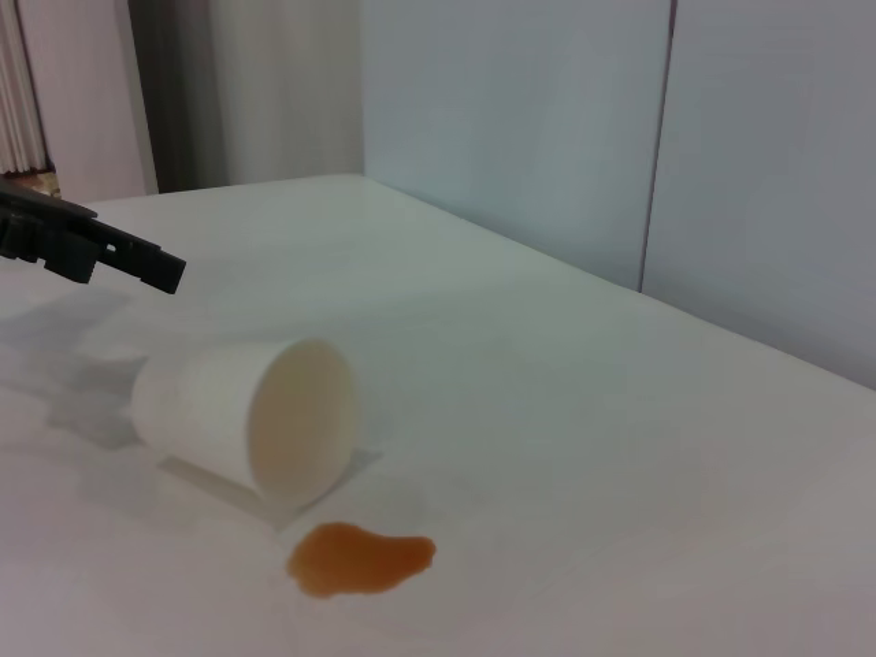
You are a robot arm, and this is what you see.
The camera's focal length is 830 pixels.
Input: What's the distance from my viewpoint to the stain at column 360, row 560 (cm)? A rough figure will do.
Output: I'd estimate 34 cm.
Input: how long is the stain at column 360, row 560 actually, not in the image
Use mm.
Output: Around 61 mm long.
